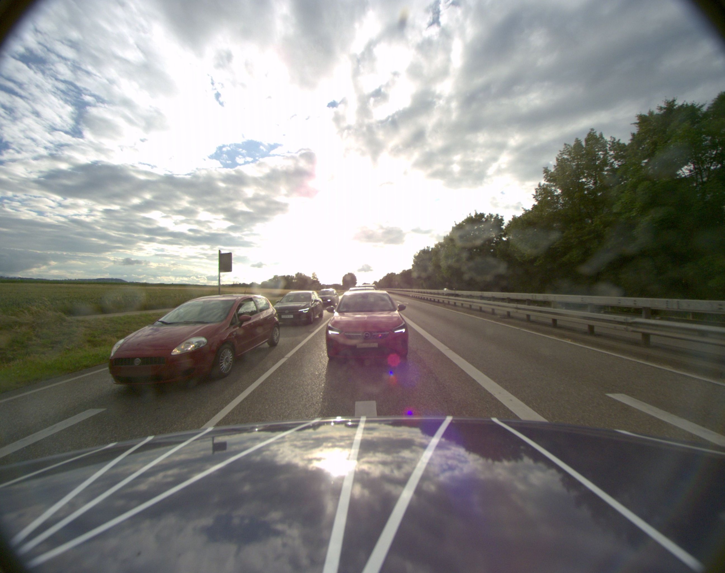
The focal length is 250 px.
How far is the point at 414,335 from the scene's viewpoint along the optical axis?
8420mm

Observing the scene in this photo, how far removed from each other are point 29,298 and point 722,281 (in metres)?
35.0

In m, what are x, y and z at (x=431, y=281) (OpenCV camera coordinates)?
(18.07, -2.15, 67.91)

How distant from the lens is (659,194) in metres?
13.1

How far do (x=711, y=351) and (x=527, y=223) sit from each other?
67.1 feet

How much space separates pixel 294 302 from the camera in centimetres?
1367

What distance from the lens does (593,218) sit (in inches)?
815

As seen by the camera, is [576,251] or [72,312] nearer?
[72,312]

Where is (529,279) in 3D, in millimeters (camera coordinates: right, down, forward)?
(18007, -1058, 27723)

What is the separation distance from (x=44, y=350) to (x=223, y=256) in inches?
279

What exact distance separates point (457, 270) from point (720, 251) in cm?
3002

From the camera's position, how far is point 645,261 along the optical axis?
15582mm

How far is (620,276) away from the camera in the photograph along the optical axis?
1761 centimetres

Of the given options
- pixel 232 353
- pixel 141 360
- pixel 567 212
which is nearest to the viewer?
pixel 141 360

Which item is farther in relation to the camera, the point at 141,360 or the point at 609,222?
the point at 609,222

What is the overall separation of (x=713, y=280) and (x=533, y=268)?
15.4 m

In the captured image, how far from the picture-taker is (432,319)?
40.0ft

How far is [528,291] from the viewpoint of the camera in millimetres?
29460

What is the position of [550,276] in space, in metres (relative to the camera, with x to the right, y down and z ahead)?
(19.10, -1.36, 26.11)

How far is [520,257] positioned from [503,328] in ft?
71.1

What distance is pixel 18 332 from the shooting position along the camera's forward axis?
7.83m

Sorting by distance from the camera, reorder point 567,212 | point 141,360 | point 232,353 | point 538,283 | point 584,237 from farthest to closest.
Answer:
point 538,283 > point 567,212 > point 584,237 > point 232,353 > point 141,360

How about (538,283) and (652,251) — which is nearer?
(652,251)
